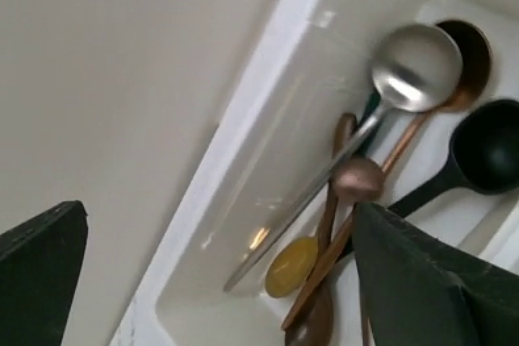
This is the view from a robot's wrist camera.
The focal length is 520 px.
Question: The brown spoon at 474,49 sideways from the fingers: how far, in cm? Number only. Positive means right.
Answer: +12.9

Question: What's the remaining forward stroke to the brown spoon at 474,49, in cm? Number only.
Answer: 12.6

